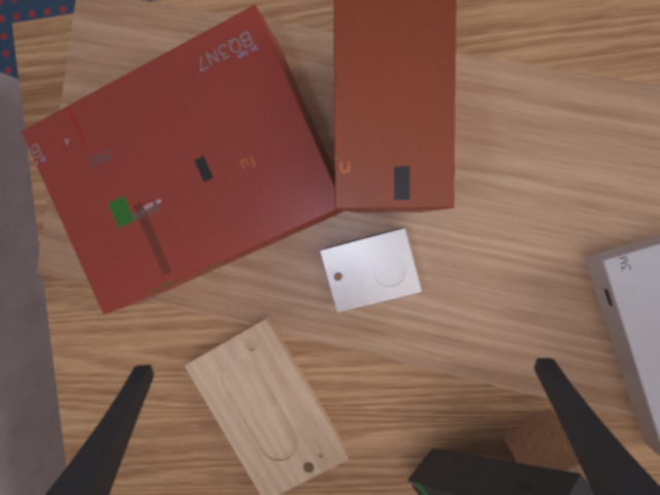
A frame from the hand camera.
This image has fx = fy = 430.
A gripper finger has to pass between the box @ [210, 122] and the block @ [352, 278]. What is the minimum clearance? 1.0 inches.
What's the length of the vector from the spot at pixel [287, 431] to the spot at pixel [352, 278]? 6.7 inches.
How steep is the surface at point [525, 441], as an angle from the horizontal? 90°.
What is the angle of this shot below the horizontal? 82°.
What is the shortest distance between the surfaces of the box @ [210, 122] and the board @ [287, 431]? 2.5 inches.
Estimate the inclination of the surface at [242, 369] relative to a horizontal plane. 0°.
